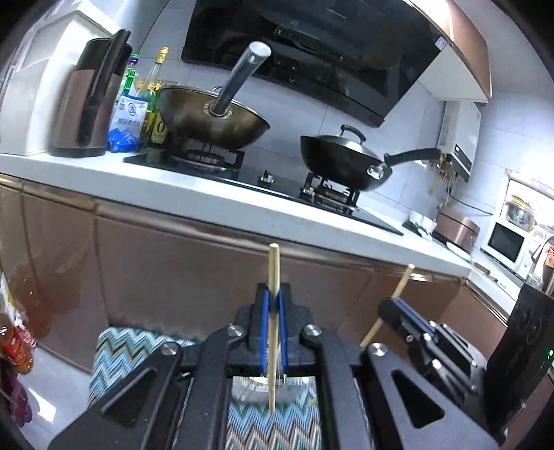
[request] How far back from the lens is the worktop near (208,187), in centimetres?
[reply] 31.8
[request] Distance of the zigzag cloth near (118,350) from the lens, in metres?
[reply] 0.299
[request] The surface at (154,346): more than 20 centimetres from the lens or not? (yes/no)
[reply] yes
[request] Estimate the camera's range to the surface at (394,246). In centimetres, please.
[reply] 40.4
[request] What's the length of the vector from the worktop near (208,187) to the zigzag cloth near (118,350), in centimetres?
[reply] 38.2
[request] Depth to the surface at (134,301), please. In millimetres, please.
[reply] 352
